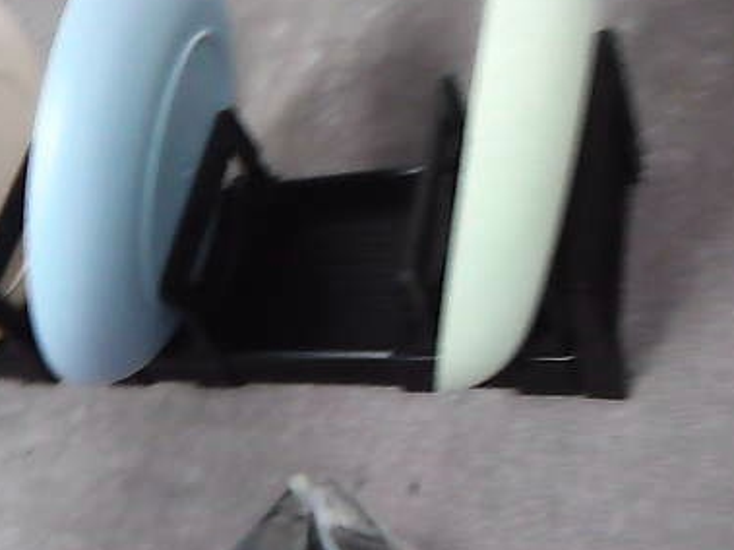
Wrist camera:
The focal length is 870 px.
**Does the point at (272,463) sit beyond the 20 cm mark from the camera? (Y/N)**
Y

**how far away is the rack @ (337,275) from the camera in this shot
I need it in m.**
about 0.432 m

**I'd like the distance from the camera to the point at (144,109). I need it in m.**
about 0.308 m

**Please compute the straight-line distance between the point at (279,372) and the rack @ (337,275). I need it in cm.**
about 5.9 cm

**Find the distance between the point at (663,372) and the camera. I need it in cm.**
about 34.6 cm

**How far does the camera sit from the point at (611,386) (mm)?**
about 341 mm

